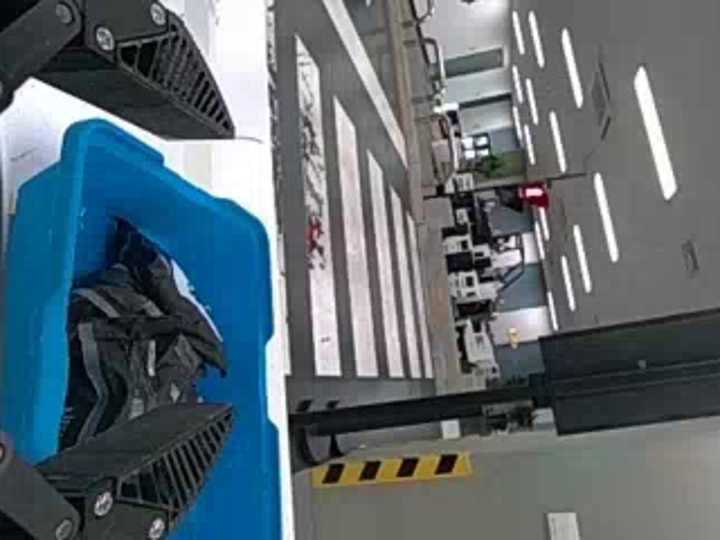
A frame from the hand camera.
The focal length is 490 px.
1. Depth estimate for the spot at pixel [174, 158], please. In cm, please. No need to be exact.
52 centimeters.
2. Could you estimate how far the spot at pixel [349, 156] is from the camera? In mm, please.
4128 millimeters.
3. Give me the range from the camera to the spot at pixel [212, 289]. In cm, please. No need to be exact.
50 centimeters.
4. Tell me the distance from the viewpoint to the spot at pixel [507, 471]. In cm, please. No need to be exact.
219 centimeters.
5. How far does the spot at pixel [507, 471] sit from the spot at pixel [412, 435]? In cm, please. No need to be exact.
257 centimeters.
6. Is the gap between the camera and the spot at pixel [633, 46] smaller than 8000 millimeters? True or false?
True.
